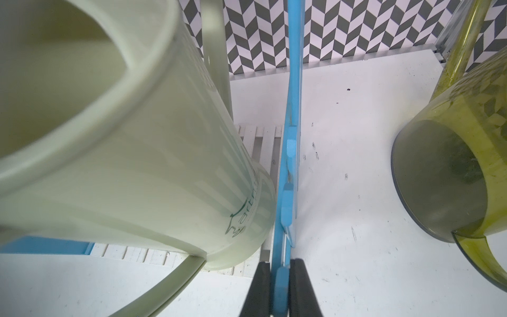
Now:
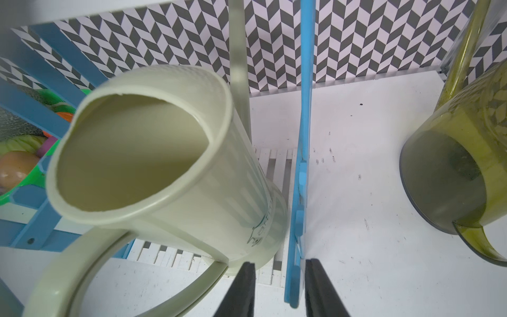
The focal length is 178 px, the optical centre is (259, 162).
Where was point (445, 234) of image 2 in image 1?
[440, 243]
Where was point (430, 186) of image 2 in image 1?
[427, 189]
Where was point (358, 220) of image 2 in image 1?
[345, 229]
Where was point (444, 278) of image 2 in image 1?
[439, 293]
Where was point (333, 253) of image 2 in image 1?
[316, 270]
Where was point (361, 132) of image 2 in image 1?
[348, 122]
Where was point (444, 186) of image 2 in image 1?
[444, 190]
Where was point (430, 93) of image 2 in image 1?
[424, 75]
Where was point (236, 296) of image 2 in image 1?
on the gripper
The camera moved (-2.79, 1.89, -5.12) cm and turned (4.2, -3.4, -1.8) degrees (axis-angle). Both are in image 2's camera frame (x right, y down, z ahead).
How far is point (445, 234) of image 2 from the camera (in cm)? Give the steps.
Match in image 1: (440, 243)
Lens distortion: small, but non-square pixels can throw off triangulation
Estimated depth ≈ 24.7 cm
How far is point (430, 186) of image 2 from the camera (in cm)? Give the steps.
Match in image 1: (427, 189)
Lens distortion: small
Corrected for the turn = (427, 189) rotated by (-4.2, 3.4, 1.8) degrees = (450, 211)
Parallax in y = 211 − 186 = 25 px
Pixels from centre = 211 − 162 = 49 px
Depth = (focal length × move down − pixels from centre × move ahead) ÷ parallax = (178 × 1.89 − 49 × (-5.12)) ÷ 25 = (336.42 − (-250.88)) ÷ 25 = 587.3 ÷ 25 = 23.5 cm
